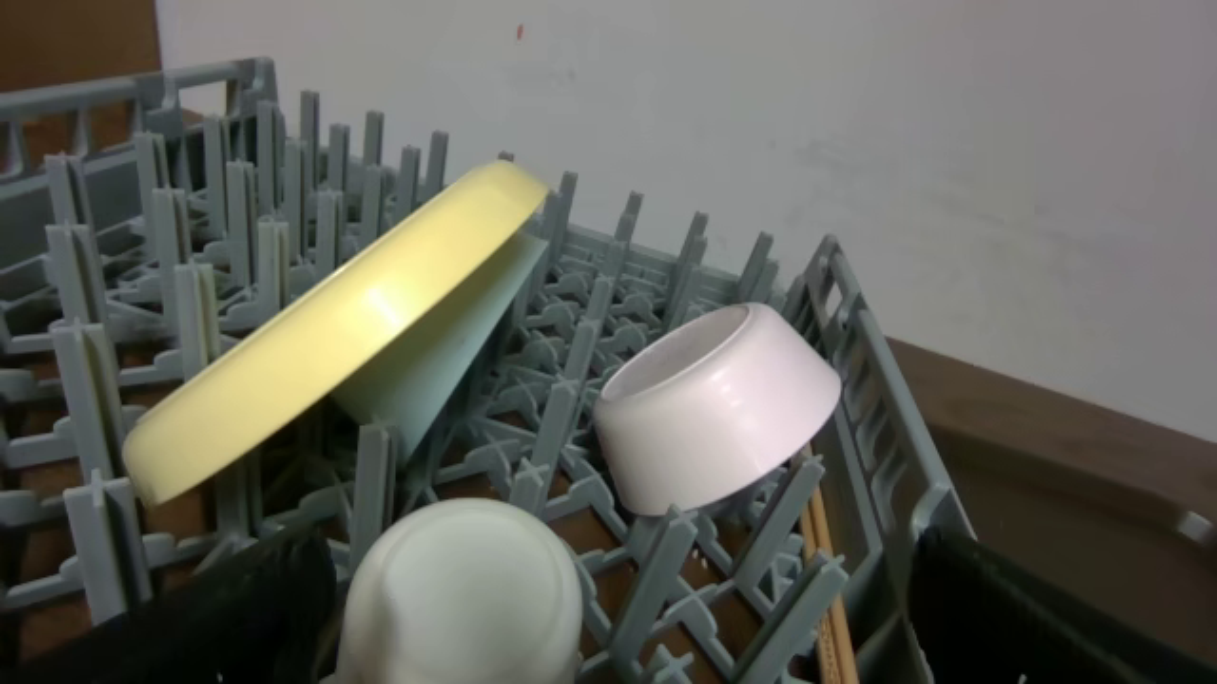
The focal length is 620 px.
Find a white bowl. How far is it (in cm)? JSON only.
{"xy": [715, 401], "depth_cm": 24.4}
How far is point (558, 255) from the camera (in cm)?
51.6
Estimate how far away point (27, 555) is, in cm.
22.5
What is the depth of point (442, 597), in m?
0.147
